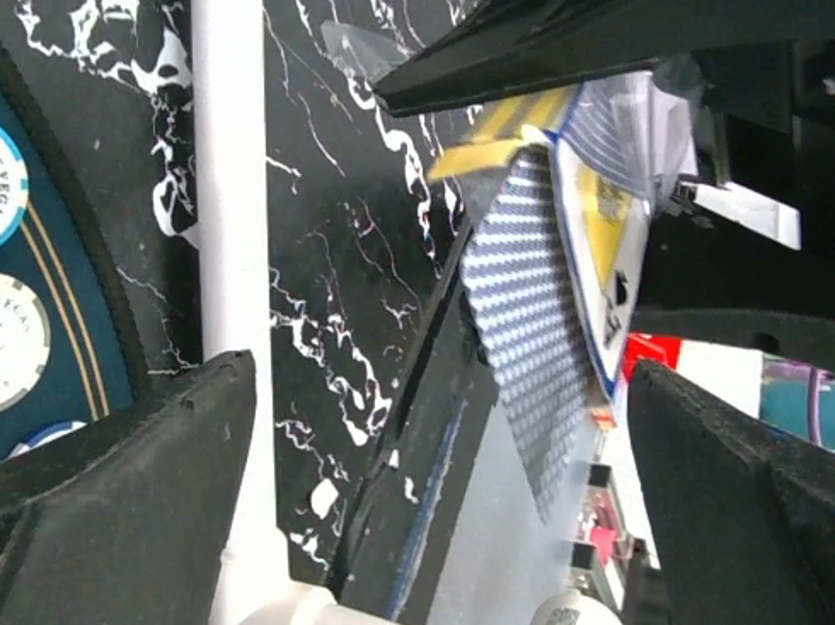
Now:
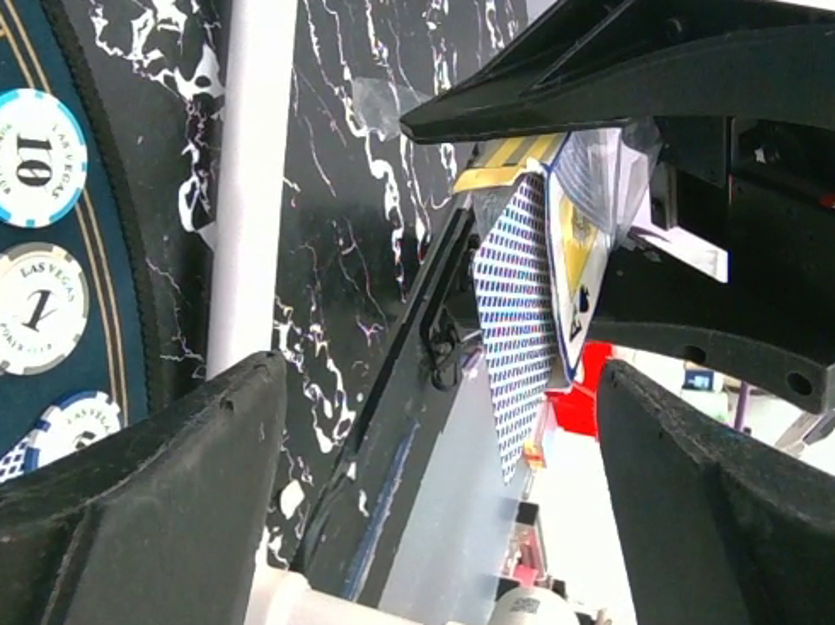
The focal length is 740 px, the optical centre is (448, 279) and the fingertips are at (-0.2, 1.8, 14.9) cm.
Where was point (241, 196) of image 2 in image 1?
[218, 192]
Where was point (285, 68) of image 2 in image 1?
[256, 46]
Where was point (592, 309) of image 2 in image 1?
[632, 297]
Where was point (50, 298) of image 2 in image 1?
[0, 331]
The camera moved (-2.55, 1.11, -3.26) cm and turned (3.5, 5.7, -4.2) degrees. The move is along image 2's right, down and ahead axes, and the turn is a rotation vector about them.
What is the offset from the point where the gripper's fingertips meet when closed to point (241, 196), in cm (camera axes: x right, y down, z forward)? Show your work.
Same point in image 1: (218, 192)
Lens distortion: small
With the camera's turn undone = (218, 192) rotated by (-3.5, -5.7, 4.2) degrees = (142, 215)
Disparity in x = 142 - 241 = -99 px
Pixels from centre = 142 - 448 = -306 px
Depth = (focal length × move right - pixels from centre × move ahead) / disparity = (740 × (-2.55) - (-306) × (-3.26)) / (-99) = (-1887 - 997.56) / (-99) = -2884.56 / (-99) = 29.1 cm
Right of the camera = (x - centre x) × depth / focal length = (241 - 448) × 29.1 / 740 = -8.1 cm
Down from the camera = (y - centre y) × depth / focal length = (196 - 279) × 29.1 / 740 = -3.3 cm
Offset = (right, down, depth) - fingertips = (-8.1, -3.3, 29.1) - (-0.2, 1.8, 14.9) = (-7.9, -5.1, 14.2) cm
Between the fingers? no
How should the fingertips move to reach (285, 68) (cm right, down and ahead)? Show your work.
Same point in image 1: (256, 46)
Lens distortion: small
With the camera's turn undone = (256, 46) rotated by (-3.5, -5.7, 4.2) degrees = (196, 72)
Disparity in x = 196 - 285 = -89 px
Pixels from centre = 196 - 448 = -252 px
Depth = (focal length × move right - pixels from centre × move ahead) / disparity = (740 × (-2.55) - (-252) × (-3.26)) / (-89) = (-1887 - 821.52) / (-89) = -2708.52 / (-89) = 30.4 cm
Right of the camera = (x - centre x) × depth / focal length = (285 - 448) × 30.4 / 740 = -6.7 cm
Down from the camera = (y - centre y) × depth / focal length = (68 - 279) × 30.4 / 740 = -8.7 cm
Offset = (right, down, depth) - fingertips = (-6.7, -8.7, 30.4) - (-0.2, 1.8, 14.9) = (-6.5, -10.5, 15.5) cm
Between the fingers? no
